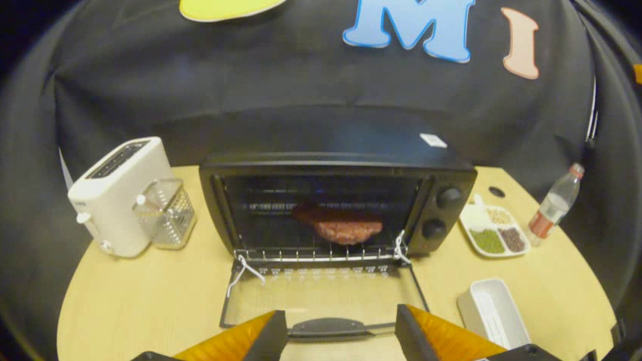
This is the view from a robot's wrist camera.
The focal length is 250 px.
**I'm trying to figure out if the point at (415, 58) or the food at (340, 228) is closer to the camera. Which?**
food at (340, 228)

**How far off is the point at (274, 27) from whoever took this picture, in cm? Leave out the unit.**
43.4

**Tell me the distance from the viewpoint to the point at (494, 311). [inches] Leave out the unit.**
9.9

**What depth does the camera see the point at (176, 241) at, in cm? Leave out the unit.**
36.3

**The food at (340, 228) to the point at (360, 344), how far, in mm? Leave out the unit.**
181

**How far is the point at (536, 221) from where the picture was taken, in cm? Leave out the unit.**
35.6

